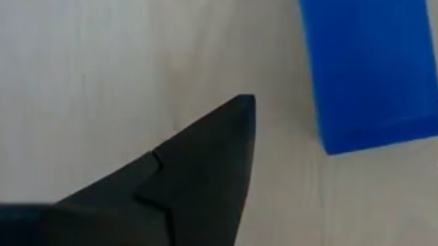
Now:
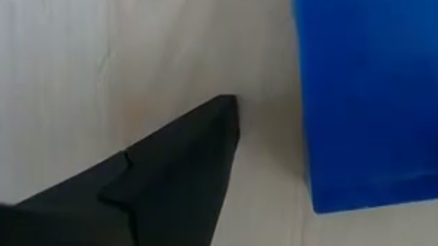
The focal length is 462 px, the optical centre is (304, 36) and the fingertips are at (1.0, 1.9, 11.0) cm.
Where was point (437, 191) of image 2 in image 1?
[422, 132]
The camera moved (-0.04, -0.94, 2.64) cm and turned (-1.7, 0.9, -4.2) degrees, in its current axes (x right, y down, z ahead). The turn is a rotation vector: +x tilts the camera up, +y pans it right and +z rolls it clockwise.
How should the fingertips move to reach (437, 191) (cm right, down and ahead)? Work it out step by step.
In image 1: (422, 132)
Lens distortion: small
Corrected for the turn = (422, 132) rotated by (1.7, -0.9, 4.2) degrees = (407, 125)
Disparity in y = 125 - 191 = -66 px
Pixels from centre = 125 - 36 = 89 px
Depth = (focal length * move down - pixels from centre * move ahead) / disparity = (462 * (-0.94) - 89 * 2.64) / (-66) = (-434.28 - 234.96) / (-66) = -669.24 / (-66) = 10.1 cm
Right of the camera = (x - centre x) * depth / focal length = (437 - 304) * 10.1 / 462 = 2.9 cm
Down from the camera = (y - centre y) * depth / focal length = (191 - 36) * 10.1 / 462 = 3.4 cm
From the fingertips = (right, down, depth) - fingertips = (2.9, 3.4, 10.1) - (1.0, 1.9, 11.0) = (1.9, 1.5, -0.9) cm
Between the fingers? maybe
